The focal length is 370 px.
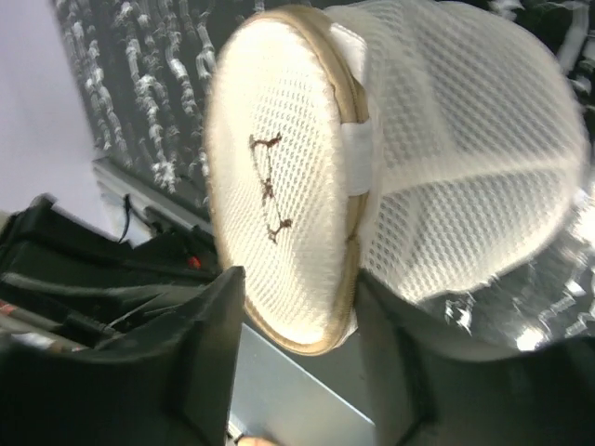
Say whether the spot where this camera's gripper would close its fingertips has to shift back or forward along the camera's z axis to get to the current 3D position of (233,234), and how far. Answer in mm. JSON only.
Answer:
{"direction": "forward", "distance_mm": 48}

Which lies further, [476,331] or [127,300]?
[476,331]

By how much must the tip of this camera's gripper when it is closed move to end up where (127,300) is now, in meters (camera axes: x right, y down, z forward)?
(-0.113, 0.029, 0.091)

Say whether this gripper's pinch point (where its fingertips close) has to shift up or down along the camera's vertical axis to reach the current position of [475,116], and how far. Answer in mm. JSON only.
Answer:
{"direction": "up", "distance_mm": 62}

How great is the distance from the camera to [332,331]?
146 millimetres

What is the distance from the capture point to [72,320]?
225 mm

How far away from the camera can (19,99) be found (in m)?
0.571

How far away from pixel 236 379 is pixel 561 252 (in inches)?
22.98

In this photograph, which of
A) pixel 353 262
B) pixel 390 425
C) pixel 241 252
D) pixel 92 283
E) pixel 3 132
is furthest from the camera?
pixel 3 132

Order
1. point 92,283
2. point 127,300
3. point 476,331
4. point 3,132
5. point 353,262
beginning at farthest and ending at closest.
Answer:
1. point 3,132
2. point 476,331
3. point 127,300
4. point 92,283
5. point 353,262

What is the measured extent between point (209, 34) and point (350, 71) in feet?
0.909

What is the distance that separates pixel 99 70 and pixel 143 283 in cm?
43.7

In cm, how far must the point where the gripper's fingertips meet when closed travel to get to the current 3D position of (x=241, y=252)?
5.5

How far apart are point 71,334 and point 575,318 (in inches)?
12.50

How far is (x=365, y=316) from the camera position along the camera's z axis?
116mm

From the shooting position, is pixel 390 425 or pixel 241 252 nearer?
pixel 390 425

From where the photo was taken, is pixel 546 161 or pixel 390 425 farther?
pixel 546 161

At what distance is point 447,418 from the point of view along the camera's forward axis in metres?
0.059

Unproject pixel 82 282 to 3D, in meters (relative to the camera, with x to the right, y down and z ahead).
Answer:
(-0.131, 0.034, 0.216)

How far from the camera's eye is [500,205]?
144mm

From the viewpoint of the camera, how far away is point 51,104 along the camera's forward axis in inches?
23.71

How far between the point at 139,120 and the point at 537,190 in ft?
1.627

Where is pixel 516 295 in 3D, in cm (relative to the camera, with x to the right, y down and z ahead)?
(14.5, 4.6, 24.2)

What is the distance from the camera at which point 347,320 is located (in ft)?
0.466

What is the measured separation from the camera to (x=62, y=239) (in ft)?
0.718

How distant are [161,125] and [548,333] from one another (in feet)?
1.506

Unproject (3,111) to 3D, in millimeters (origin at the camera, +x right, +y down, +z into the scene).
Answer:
(-465, -181, 562)
